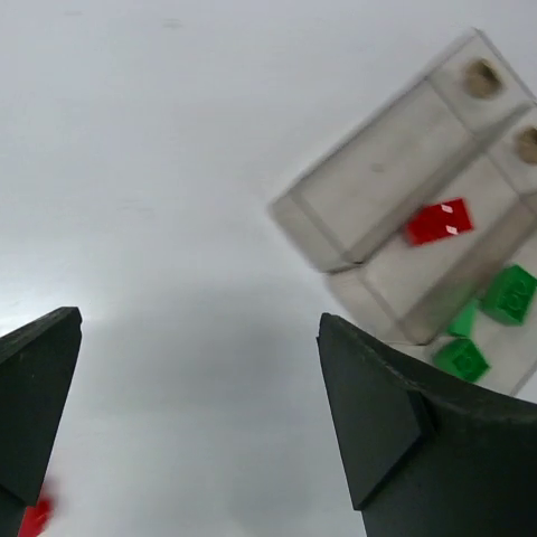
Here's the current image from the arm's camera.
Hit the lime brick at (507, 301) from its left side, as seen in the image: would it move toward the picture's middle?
No.
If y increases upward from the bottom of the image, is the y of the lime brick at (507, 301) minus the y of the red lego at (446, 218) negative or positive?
Negative.
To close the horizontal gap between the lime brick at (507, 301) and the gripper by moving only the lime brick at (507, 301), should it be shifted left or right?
Left.
